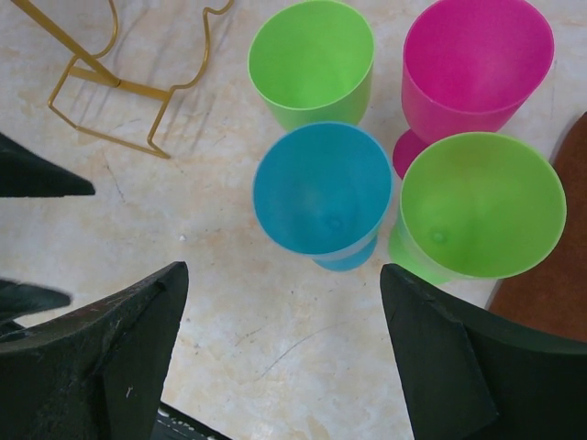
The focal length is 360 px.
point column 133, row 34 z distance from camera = 48.0 centimeters
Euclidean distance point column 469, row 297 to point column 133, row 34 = 52.0 centimeters
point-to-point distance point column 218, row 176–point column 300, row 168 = 18.6 centimeters
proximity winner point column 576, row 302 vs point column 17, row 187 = point column 17, row 187
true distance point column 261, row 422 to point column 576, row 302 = 30.2 centimeters
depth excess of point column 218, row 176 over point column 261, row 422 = 6.5 centimeters
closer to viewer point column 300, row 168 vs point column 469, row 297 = point column 300, row 168
